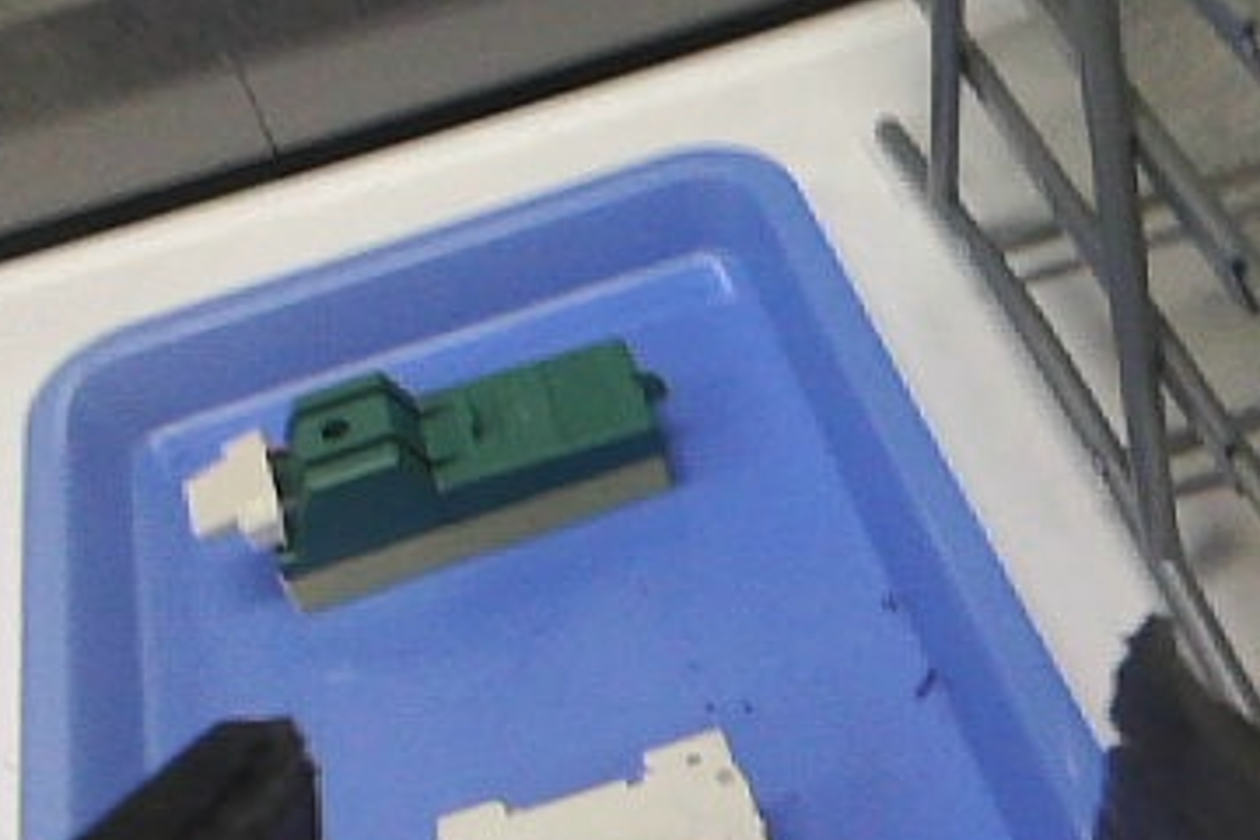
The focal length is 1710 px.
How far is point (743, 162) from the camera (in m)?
0.576
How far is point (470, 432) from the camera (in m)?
0.505
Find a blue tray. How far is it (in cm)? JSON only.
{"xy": [810, 596], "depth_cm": 48.2}
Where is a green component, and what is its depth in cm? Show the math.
Location: (397, 484)
Opposite edges: (284, 511), (658, 383)
Apparent span = √((658 - 284)² + (511 - 383)²) = 395 px
Physical span ≈ 11.5 cm
Depth = focal length · physical span / apparent span = 1710 · 11.5 / 395 = 49.8 cm
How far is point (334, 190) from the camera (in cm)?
65.9
